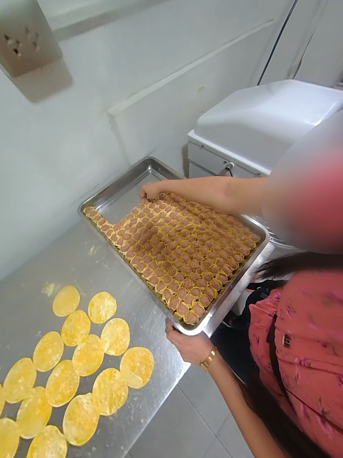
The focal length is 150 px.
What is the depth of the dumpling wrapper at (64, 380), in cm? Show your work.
Edge pixels: (72, 362), (48, 401)
True size ≈ 11.7 cm
Size in pixels = √((72 - 48)² + (401 - 362)²) = 46 px
Depth = focal length × true size / size in pixels = 150 × 11.7 / 46 = 38.2 cm
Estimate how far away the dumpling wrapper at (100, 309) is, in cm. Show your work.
Edge pixels: (102, 291), (102, 323)
True size ≈ 9.6 cm
Size in pixels = 323 - 291 = 32 px
Depth = focal length × true size / size in pixels = 150 × 9.6 / 32 = 45.0 cm
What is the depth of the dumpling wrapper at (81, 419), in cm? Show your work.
Edge pixels: (88, 392), (75, 446)
True size ≈ 12.9 cm
Size in pixels = √((88 - 75)² + (446 - 392)²) = 56 px
Depth = focal length × true size / size in pixels = 150 × 12.9 / 56 = 34.6 cm
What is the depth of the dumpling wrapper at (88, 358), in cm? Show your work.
Edge pixels: (88, 335), (88, 376)
True size ≈ 11.0 cm
Size in pixels = 376 - 335 = 41 px
Depth = focal length × true size / size in pixels = 150 × 11.0 / 41 = 40.2 cm
